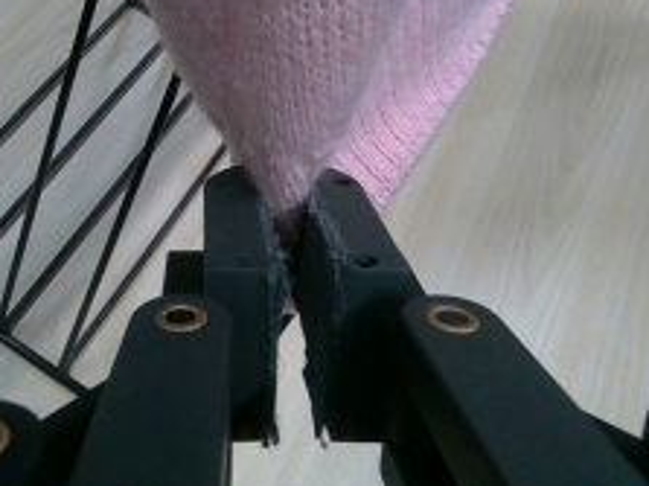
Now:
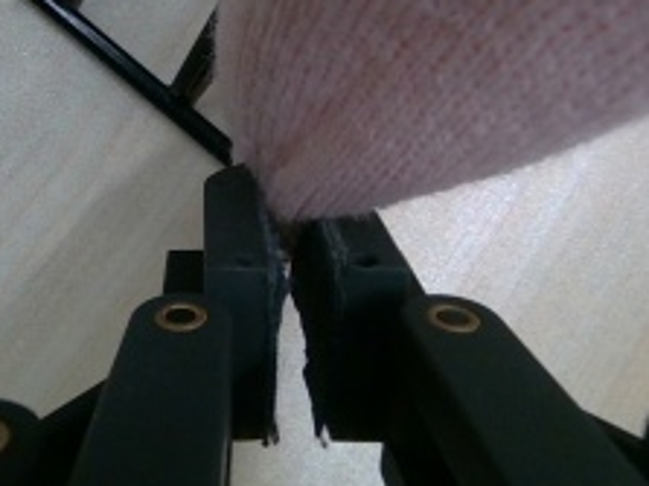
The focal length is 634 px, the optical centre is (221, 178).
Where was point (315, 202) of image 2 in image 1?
on the gripper
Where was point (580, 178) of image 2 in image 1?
hidden
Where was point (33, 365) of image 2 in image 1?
out of view
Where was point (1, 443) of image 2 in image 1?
on the gripper
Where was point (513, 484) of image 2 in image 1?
on the gripper
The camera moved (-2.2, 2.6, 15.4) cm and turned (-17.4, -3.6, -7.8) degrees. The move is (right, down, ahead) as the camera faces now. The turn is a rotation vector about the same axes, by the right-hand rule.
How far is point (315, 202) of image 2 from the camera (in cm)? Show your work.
Match in image 1: it moves with the camera, so can't triangulate
Estimated depth ~ 7.6 cm
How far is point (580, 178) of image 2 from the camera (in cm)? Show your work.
Match in image 1: hidden, so can't triangulate
Estimated depth ~ 14.0 cm
